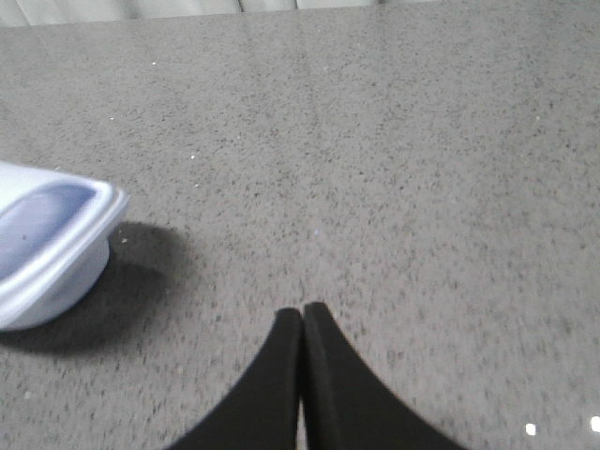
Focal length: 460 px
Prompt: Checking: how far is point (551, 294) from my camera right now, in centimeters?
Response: 21.4 cm.

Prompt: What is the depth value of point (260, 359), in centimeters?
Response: I'd estimate 8.7 cm.

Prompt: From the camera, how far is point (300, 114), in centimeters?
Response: The camera is 36.0 cm from point (300, 114).

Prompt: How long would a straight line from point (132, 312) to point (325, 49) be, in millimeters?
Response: Around 301 mm.

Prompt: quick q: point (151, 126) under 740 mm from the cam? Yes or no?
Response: Yes.

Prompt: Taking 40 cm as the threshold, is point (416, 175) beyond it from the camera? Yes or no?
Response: No.

